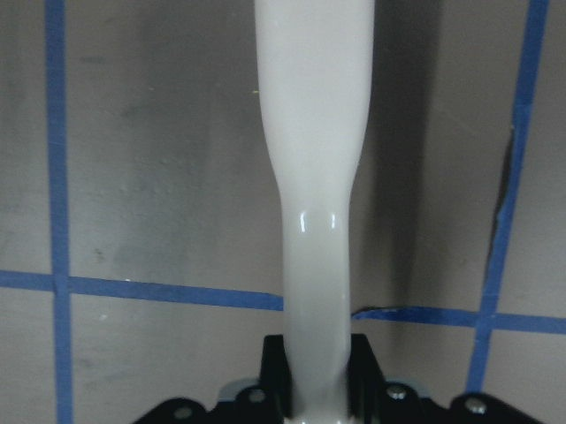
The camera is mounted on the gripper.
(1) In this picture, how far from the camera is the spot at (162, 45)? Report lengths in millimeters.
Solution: about 204 mm
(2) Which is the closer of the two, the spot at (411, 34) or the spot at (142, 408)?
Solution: the spot at (411, 34)
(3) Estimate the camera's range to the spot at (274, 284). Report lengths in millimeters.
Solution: about 228 mm
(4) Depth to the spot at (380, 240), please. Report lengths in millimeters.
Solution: about 223 mm
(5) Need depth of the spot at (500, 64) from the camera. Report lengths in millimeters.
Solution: about 204 mm
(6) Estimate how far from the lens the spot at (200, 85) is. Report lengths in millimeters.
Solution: about 208 mm
